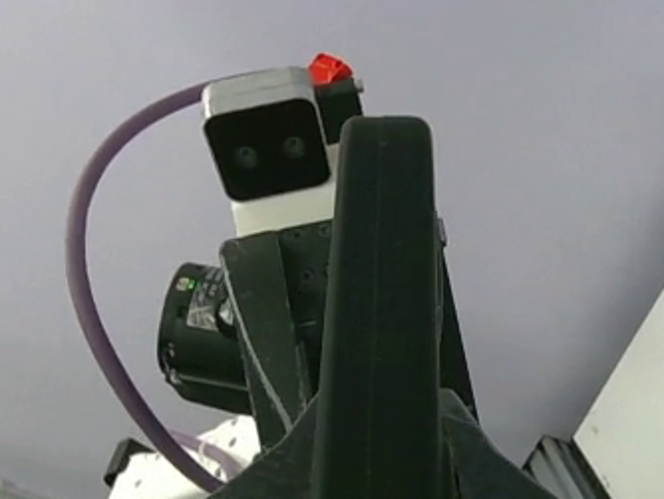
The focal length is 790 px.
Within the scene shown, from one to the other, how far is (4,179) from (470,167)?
44.4 cm

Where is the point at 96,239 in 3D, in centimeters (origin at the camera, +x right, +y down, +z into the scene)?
(-22.7, -0.9, 78.7)

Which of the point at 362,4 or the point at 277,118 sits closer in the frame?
the point at 277,118

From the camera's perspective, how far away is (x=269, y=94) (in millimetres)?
294

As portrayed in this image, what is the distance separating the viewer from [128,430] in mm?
840

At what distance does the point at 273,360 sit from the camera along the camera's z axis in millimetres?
257

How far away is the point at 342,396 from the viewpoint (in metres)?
0.09

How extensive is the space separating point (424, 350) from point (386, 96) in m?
0.69

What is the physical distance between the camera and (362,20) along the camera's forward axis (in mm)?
741

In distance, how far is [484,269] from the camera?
81.0cm

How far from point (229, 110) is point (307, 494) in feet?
0.71

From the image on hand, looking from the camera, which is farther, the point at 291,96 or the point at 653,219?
the point at 653,219

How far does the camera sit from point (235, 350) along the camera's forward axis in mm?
359

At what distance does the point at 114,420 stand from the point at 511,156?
19.52 inches

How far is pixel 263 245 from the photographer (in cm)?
28.5

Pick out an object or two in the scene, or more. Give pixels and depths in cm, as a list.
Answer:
- case (376, 283): 9.8 cm

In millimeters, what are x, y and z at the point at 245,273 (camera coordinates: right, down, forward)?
(-30, 9, 281)

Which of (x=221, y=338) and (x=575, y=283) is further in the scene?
(x=575, y=283)
